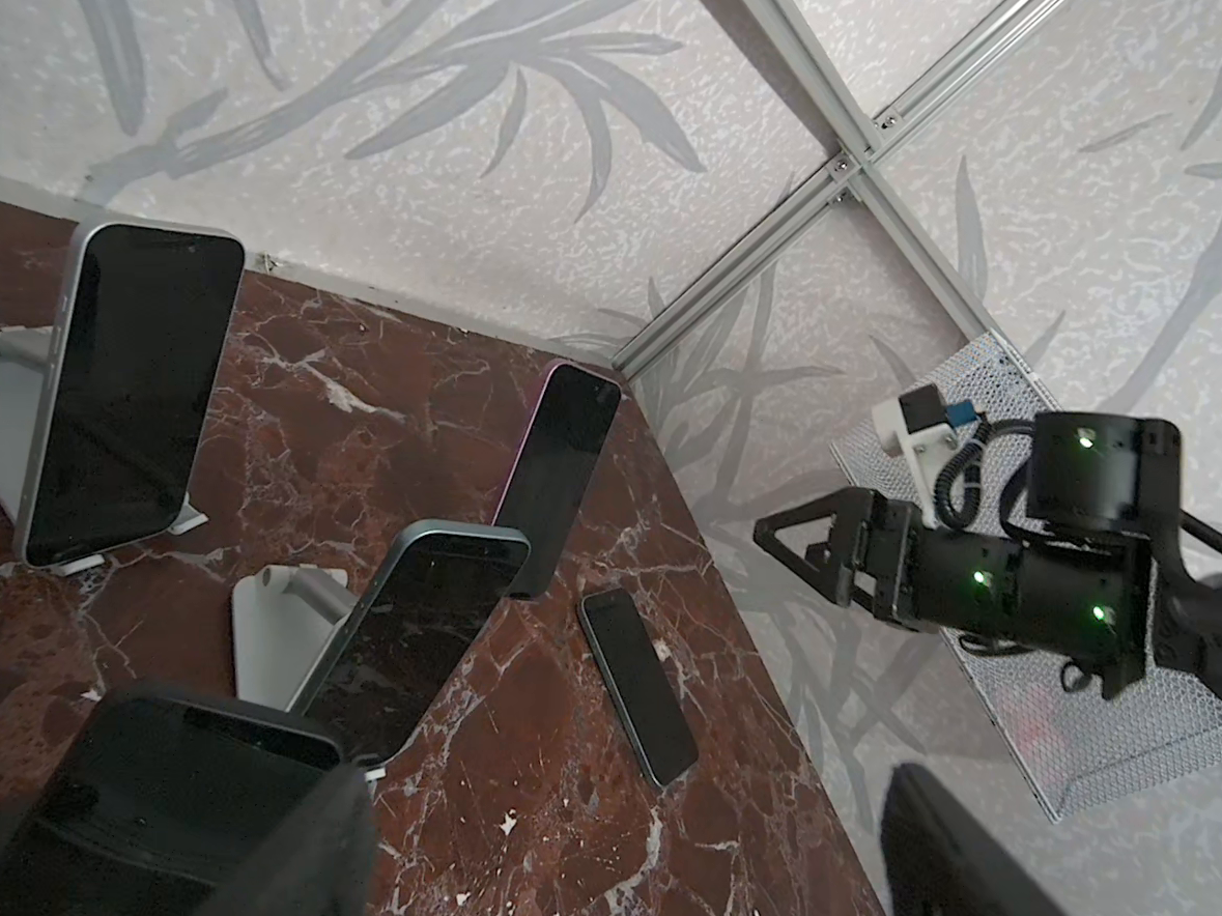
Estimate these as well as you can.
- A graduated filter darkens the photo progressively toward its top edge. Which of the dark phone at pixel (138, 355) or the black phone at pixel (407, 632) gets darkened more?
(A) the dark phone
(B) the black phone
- A
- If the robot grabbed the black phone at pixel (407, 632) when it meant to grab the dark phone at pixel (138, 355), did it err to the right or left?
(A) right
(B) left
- A
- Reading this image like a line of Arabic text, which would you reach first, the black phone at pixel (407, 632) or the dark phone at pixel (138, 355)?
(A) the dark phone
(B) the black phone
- B
